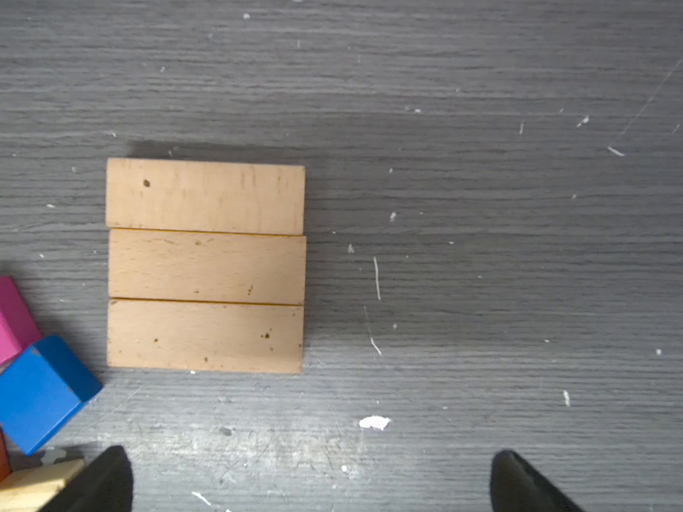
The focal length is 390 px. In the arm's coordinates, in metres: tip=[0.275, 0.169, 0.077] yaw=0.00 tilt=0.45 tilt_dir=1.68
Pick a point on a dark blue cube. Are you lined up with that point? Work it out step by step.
Dark blue cube: at (45, 387)
Going straight down, the gripper lands at: (320, 373)
Offset right in the image ≈ -0.104 m
Offset up in the image ≈ -0.001 m
Image right, in the arm's axes = (cos(yaw), sin(yaw)) = (cos(0.00), sin(0.00)) = (1.000, 0.000)
Image up, in the arm's axes = (-sin(yaw), cos(yaw)) = (0.000, 1.000)
Move = offset right · image right + offset up · image up = -0.104 · (1.000, 0.000) + (-0.001) · (0.000, 1.000) = (-0.104, -0.001) m
Goal = tip + move = (0.275, 0.169) + (-0.104, -0.001) = (0.171, 0.168) m
Length of the move = √((-0.104)² + (-0.001)²) = 0.104 m
Lined up (within 0.02 m)? 0.104 ≥ 0.02, so no
